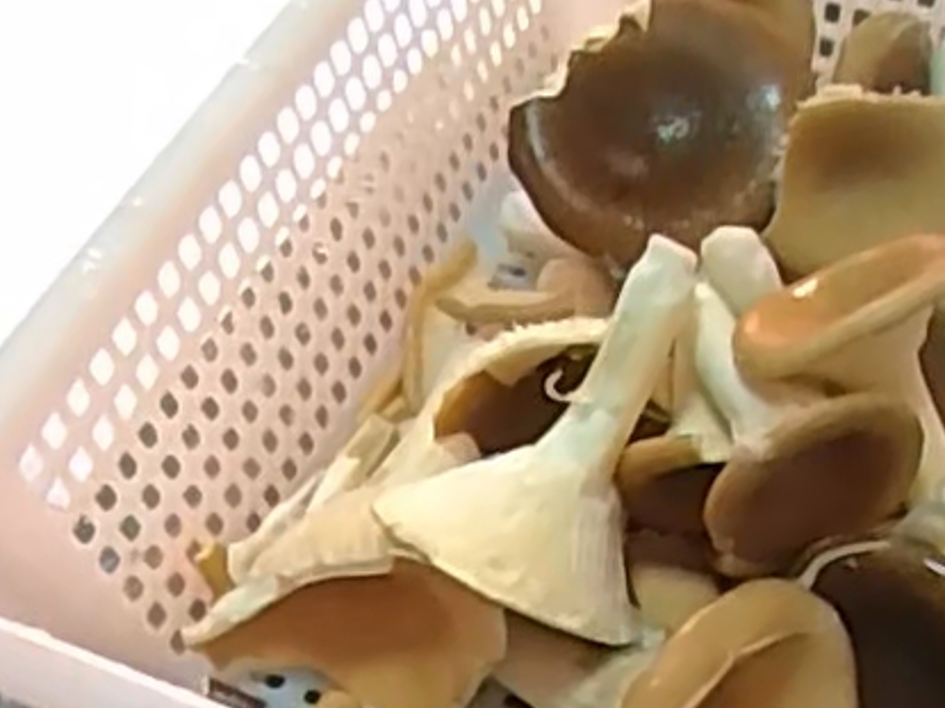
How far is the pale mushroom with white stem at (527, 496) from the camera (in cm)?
38.2
